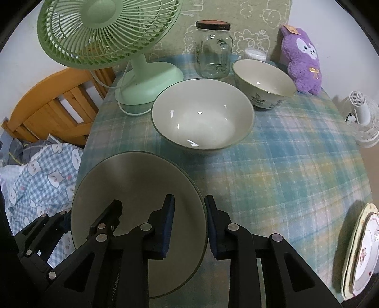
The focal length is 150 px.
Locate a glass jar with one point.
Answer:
[213, 50]

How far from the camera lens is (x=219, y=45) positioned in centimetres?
21.0

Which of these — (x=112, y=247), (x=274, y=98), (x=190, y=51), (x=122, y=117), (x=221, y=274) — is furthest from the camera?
(x=190, y=51)

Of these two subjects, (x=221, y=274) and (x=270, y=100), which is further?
(x=270, y=100)

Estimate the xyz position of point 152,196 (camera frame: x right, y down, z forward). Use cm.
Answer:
(-3.7, 3.4, 14.3)

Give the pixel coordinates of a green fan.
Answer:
(107, 31)

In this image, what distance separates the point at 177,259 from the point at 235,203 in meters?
0.107

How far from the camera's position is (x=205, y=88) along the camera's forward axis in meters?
0.193

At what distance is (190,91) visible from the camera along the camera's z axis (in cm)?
19.4

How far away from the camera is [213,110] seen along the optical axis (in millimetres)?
208

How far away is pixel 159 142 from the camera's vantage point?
0.750 feet

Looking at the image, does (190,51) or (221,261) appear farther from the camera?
(190,51)

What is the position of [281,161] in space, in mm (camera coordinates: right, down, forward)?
(150, -2, 200)

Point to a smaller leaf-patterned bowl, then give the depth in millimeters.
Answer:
(263, 83), 241 millimeters

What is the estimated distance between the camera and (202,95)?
0.198m

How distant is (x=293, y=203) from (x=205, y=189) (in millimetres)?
138

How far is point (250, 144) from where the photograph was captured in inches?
8.51

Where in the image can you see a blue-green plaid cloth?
(284, 166)

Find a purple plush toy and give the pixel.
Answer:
(303, 59)

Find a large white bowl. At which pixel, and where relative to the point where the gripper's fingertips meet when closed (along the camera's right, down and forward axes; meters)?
[203,118], offset (0.023, -0.103, 0.086)

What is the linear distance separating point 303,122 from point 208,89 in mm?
222

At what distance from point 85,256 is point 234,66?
30.6 centimetres

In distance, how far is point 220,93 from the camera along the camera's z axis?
0.189 metres
